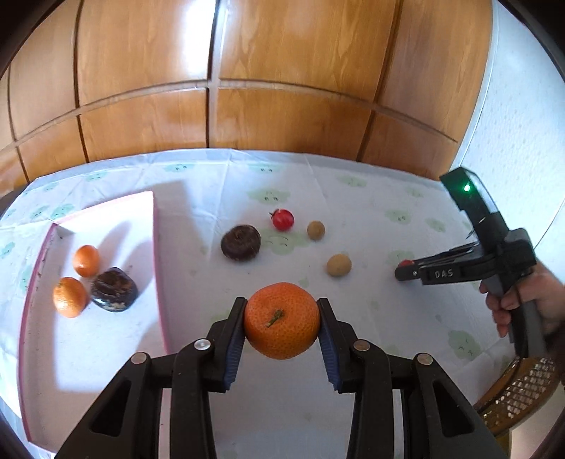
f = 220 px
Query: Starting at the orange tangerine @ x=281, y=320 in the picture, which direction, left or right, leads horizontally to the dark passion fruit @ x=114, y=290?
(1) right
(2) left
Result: (2) left
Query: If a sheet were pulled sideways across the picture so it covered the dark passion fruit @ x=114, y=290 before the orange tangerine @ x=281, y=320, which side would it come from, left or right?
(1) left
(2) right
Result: (1) left
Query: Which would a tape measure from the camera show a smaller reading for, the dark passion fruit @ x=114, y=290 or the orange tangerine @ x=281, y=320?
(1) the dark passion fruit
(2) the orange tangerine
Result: (2) the orange tangerine
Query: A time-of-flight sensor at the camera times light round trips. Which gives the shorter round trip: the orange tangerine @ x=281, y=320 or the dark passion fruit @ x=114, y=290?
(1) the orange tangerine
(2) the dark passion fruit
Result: (1) the orange tangerine
